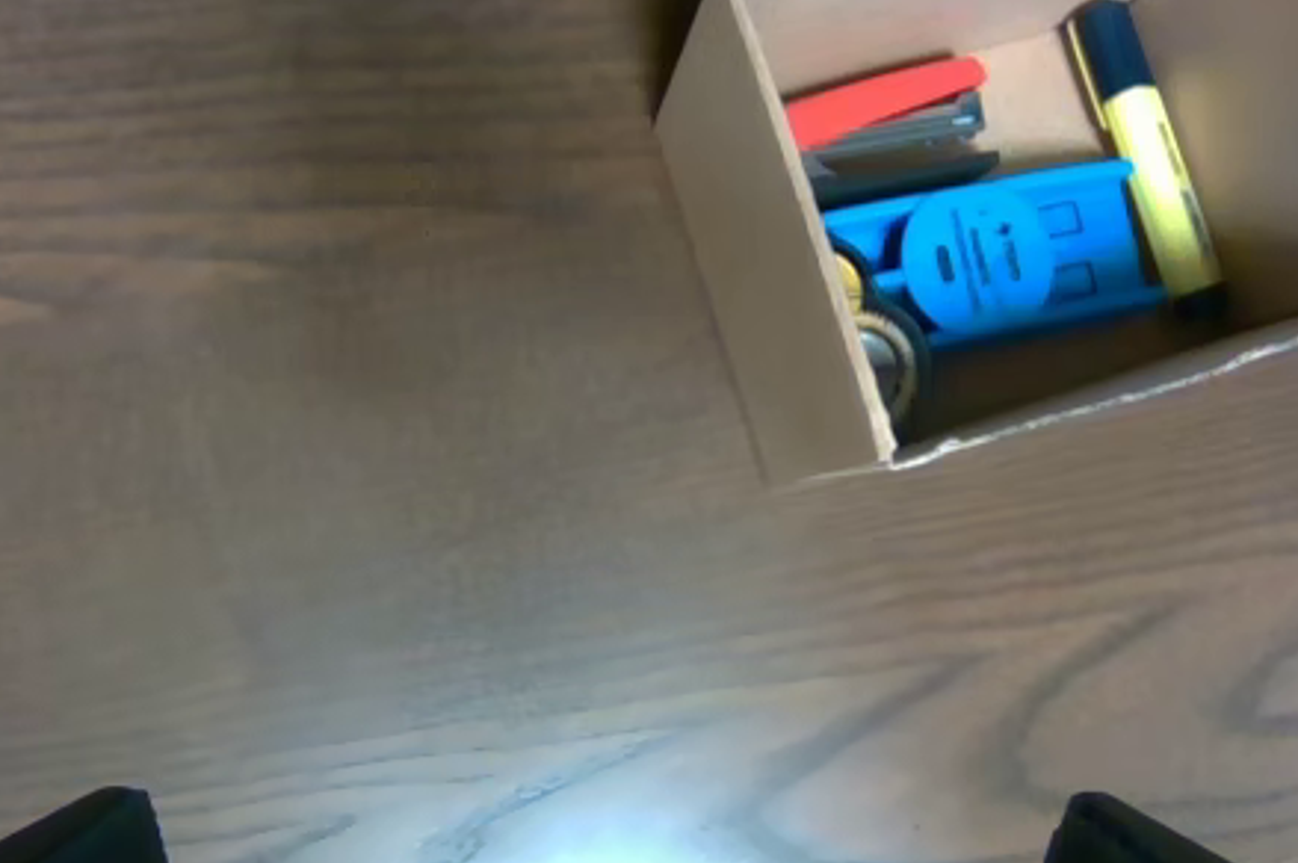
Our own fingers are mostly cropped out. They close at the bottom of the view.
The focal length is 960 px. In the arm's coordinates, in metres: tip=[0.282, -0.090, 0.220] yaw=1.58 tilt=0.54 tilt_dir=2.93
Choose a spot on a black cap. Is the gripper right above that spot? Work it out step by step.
Black cap: pixel (1104, 22)
Where the gripper would land: (500, 656)
Offset right in the picture ≈ 0.209 m
Offset up in the picture ≈ 0.226 m
Picture right, in the arm's axes = (cos(yaw), sin(yaw)) = (cos(1.58), sin(1.58)) = (-0.009, 1.000)
Picture up, in the arm's axes = (-sin(yaw), cos(yaw)) = (-1.000, -0.009)
Move = offset right · picture right + offset up · picture up = 0.209 · (-0.009, 1.000) + 0.226 · (-1.000, -0.009) = (-0.228, 0.207) m
Target = tip + move = (0.282, -0.090) + (-0.228, 0.207) = (0.054, 0.117) m
Distance to move = √((-0.228)² + 0.207²) = 0.308 m
Lined up (within 0.02 m)? 0.308 ≥ 0.02, so no
